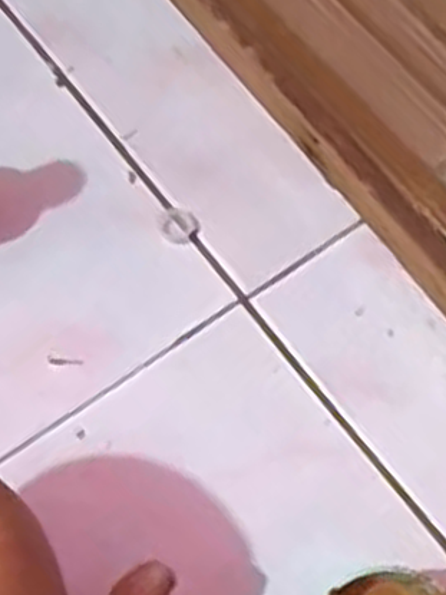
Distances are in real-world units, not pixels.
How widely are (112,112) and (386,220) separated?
0.194 meters

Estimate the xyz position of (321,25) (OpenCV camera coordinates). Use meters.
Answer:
(0.054, -0.152, 0.604)

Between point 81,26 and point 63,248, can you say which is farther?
point 81,26

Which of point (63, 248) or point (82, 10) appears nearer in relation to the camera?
point (63, 248)

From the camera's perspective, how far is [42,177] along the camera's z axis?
69.0cm

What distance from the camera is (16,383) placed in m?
0.609

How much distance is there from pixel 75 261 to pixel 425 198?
0.695 feet

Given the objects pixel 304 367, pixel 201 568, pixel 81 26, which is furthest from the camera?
pixel 81 26

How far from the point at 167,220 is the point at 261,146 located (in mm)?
73

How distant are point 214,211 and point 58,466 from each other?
0.187 metres

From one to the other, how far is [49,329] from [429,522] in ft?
0.810

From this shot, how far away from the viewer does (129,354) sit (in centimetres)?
61.6

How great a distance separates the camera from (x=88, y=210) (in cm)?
65.8

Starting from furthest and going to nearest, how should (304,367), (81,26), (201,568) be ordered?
(81,26) > (304,367) > (201,568)

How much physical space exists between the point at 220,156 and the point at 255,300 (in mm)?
92

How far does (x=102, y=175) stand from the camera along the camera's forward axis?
2.197ft

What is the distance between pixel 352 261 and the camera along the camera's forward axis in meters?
0.647

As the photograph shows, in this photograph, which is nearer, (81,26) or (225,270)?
(225,270)

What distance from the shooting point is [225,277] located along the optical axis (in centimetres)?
64.0

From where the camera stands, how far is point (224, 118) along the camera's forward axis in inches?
25.75

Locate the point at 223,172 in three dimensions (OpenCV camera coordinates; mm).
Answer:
(-1, -76, 652)

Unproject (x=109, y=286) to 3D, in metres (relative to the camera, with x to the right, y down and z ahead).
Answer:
(-0.069, -0.007, 0.635)

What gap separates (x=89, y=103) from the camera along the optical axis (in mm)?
696
